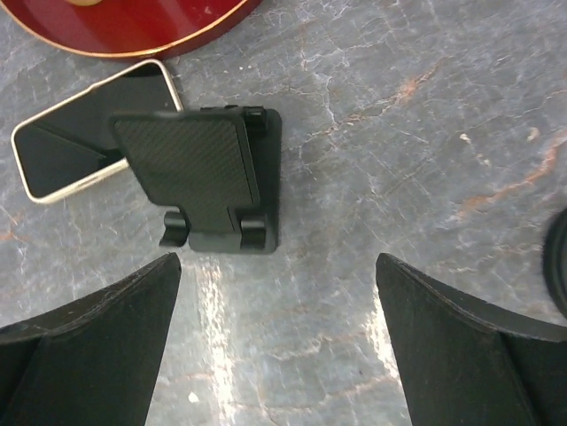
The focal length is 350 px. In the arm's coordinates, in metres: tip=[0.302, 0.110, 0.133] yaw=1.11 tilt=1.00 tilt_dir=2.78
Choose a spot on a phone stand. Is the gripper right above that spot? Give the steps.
Phone stand: pixel (207, 163)
Going straight down, the gripper lands at: (301, 260)
Offset right in the picture ≈ -0.039 m
Offset up in the picture ≈ 0.050 m
Picture right, in the arm's axes = (cos(yaw), sin(yaw)) = (cos(1.11), sin(1.11)) = (0.445, 0.896)
Picture up, in the arm's axes = (-sin(yaw), cos(yaw)) = (-0.896, 0.445)
Move = offset right * picture right + offset up * picture up = -0.039 * (0.445, 0.896) + 0.050 * (-0.896, 0.445) = (-0.062, -0.013) m
Goal = tip + move = (0.302, 0.110) + (-0.062, -0.013) = (0.240, 0.097) m
Distance to move = sqrt((-0.062)^2 + (-0.013)^2) = 0.063 m
Lined up (within 0.02 m)? 0.063 >= 0.02, so no
